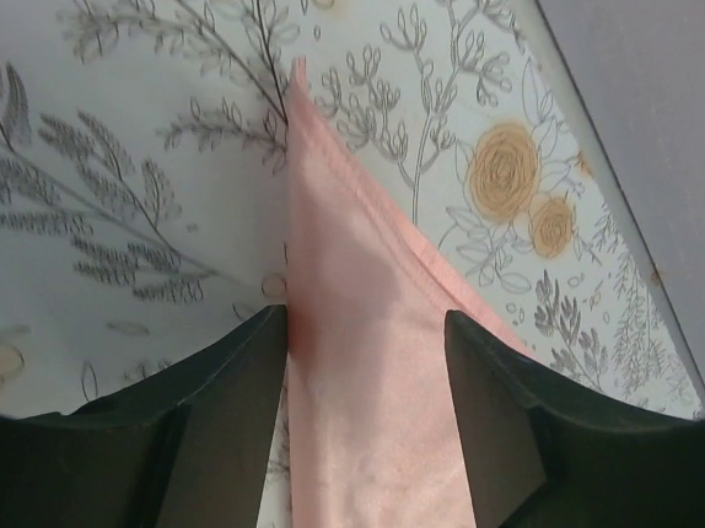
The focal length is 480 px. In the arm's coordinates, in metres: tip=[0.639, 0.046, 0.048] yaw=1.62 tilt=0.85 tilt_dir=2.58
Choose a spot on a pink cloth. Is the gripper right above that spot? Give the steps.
Pink cloth: at (380, 485)
Where the gripper would land: (337, 306)
Error right in the image: about 0.018 m
Error up in the image: about -0.078 m
Image right, in the arm's axes = (cos(yaw), sin(yaw)) = (cos(1.62), sin(1.62)) = (-0.049, 0.999)
Image up, in the arm's axes = (-sin(yaw), cos(yaw)) = (-0.999, -0.049)
Move = error right * image right + error up * image up = 0.018 * (-0.049, 0.999) + (-0.078) * (-0.999, -0.049) = (0.077, 0.022) m
New position = tip + move = (0.639, 0.046) + (0.077, 0.022) = (0.716, 0.068) m
Length of the move = sqrt(0.077^2 + 0.022^2) = 0.080 m
Lined up (within 0.02 m)? 0.080 >= 0.02, so no
